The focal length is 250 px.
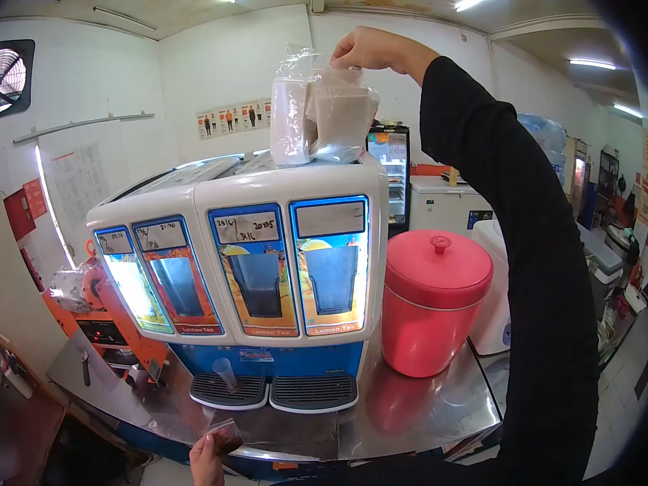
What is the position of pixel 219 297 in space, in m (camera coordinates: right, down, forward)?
(-0.185, 0.097, 0.410)

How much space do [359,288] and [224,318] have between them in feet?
0.845

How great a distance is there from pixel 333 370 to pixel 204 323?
1.400 feet

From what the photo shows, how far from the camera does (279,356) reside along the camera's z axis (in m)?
0.665

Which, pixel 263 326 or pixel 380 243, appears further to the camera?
pixel 263 326

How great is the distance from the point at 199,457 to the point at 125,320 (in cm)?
50.1

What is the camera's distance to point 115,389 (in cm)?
70.1

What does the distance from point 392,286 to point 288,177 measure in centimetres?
41.0

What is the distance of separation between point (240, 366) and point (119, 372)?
1.832 ft

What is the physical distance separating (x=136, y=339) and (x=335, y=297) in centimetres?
66.7

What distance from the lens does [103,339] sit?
53.3 cm

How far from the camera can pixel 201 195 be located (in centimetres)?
32.6

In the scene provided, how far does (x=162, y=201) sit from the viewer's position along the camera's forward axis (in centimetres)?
32.7

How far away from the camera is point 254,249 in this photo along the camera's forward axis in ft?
1.199

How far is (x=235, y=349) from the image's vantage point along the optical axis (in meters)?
0.629

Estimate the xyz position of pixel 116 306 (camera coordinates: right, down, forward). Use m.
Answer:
(-0.603, 0.186, 0.525)

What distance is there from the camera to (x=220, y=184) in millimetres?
337

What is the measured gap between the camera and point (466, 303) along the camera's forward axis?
565mm

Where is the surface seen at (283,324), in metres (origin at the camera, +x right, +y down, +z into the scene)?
(-0.072, 0.148, 0.436)
